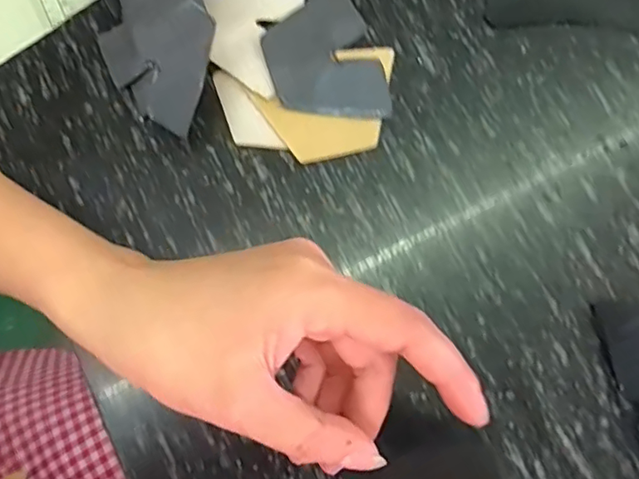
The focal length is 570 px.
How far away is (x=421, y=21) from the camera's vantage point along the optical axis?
0.32 m

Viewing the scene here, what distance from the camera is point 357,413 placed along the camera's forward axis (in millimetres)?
212

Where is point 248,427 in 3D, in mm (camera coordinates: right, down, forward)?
(-24, 63, 190)

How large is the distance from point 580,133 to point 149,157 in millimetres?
228

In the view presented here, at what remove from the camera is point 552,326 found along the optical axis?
284mm

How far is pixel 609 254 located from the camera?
0.29 metres

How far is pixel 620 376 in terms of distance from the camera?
0.28m

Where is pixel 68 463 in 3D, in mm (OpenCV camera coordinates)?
(-161, 143, 361)

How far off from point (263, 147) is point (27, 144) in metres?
0.12

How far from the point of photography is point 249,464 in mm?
263

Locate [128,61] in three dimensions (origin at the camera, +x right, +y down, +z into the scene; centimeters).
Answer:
(-10.1, -9.4, 29.2)

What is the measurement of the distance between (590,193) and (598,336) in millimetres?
73

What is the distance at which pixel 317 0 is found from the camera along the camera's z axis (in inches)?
12.29

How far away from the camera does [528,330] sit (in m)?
0.28

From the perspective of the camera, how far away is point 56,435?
0.37 m

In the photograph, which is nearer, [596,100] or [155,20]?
[155,20]

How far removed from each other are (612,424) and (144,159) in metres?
0.26

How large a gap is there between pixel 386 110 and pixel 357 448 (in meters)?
0.18

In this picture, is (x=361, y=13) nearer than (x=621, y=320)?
No

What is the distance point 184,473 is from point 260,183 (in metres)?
0.14
